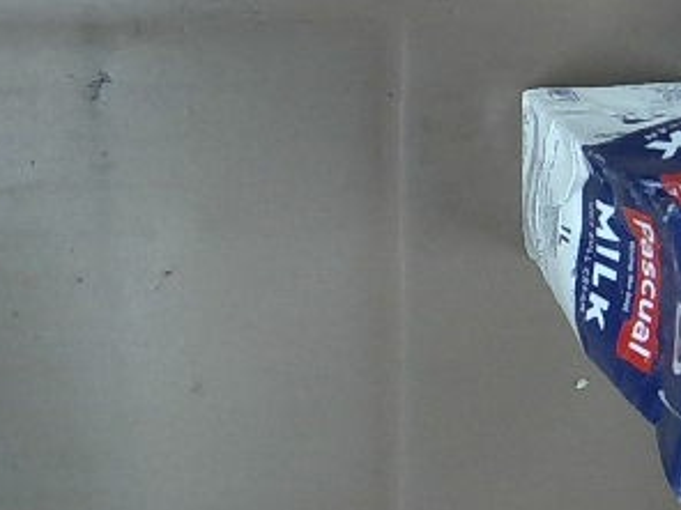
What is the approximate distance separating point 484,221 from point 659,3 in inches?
4.40

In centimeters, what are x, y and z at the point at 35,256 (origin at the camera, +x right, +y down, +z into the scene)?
(-12.7, 0.0, 44.7)

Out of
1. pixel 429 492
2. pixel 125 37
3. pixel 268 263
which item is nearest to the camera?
pixel 125 37

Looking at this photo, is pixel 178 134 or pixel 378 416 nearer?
pixel 178 134

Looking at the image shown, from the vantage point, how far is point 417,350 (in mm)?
459

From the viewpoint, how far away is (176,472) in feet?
1.558

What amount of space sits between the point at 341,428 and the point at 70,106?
0.178 m

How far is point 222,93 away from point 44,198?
3.39 inches

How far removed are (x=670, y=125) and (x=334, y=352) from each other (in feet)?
0.642

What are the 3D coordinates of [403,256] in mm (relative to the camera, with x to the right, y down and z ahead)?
(26, 0, 447)

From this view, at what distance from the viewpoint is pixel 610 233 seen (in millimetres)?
309

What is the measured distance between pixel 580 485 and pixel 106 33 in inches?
11.01

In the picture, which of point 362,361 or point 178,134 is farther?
point 362,361

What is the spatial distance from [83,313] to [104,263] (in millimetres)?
24

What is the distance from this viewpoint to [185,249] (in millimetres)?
446

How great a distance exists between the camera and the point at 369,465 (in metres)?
0.474

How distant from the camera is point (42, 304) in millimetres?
453

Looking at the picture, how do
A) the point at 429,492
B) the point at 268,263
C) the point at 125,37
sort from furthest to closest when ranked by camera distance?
the point at 429,492 → the point at 268,263 → the point at 125,37

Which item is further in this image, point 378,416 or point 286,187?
point 378,416

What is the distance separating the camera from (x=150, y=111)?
429 mm

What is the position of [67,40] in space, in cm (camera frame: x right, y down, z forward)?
(-10.9, -8.6, 42.1)

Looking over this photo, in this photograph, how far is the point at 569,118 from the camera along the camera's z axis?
14.46 inches

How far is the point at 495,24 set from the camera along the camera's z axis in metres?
0.419
